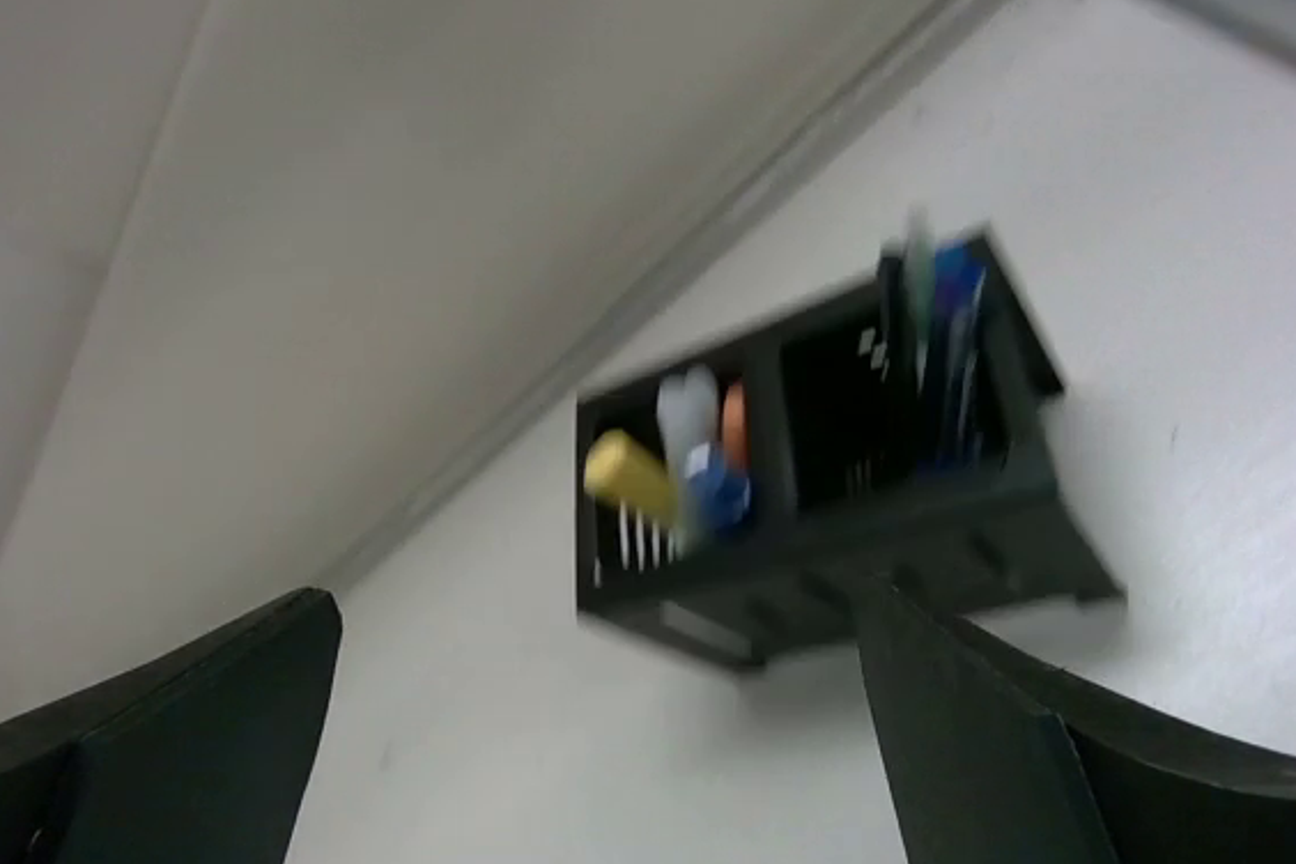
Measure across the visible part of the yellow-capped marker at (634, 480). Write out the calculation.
True size ~ 2.6 cm
Opposite edges: (623, 508), (648, 451)
Apparent size = sqrt((648 - 623)**2 + (508 - 451)**2) = 62 px
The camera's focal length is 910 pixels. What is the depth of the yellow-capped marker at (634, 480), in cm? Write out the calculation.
Distance = focal length * true size / apparent size = 910 * 2.6 / 62 = 38.2 cm
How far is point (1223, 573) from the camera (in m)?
0.355
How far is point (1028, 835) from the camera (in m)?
0.087
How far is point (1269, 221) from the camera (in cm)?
39.0
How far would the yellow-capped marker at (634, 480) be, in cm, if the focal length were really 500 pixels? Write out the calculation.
Distance = focal length * true size / apparent size = 500 * 2.6 / 62 = 21.0 cm
